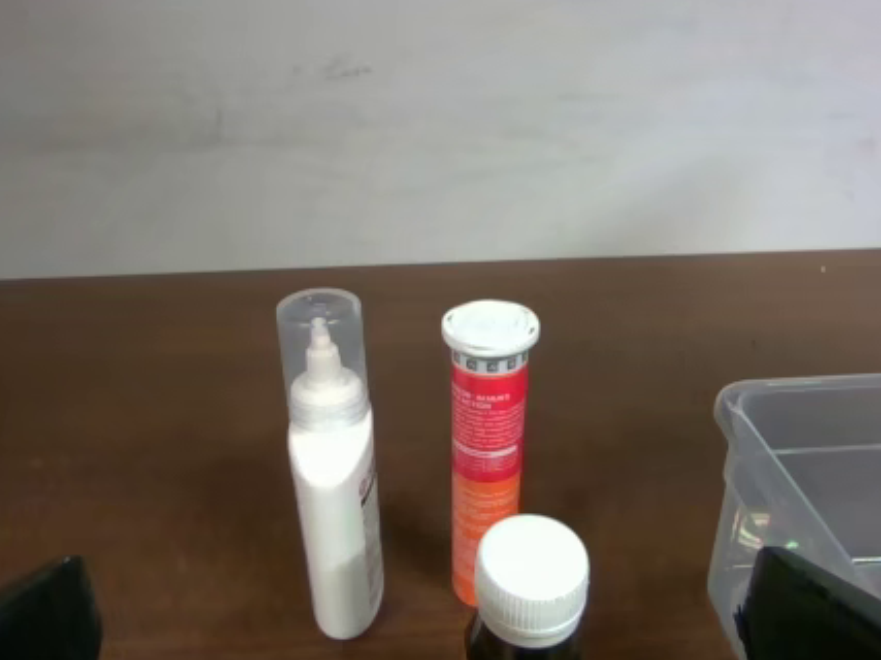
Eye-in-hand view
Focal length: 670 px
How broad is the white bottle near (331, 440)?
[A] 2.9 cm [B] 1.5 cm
A
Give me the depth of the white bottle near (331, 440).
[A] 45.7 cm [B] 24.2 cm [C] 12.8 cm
B
